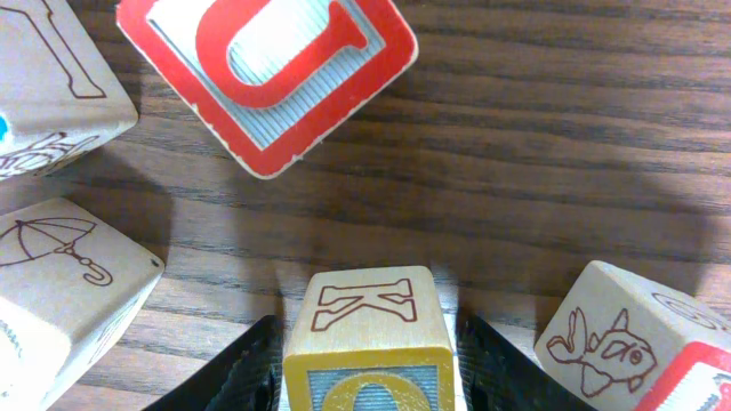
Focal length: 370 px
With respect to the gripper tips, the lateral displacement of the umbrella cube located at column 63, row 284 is 5.7 cm to the left.
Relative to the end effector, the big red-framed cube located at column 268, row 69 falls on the left.
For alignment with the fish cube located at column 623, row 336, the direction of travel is right.
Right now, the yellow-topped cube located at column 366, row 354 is 3.3 cm from the gripper tips.
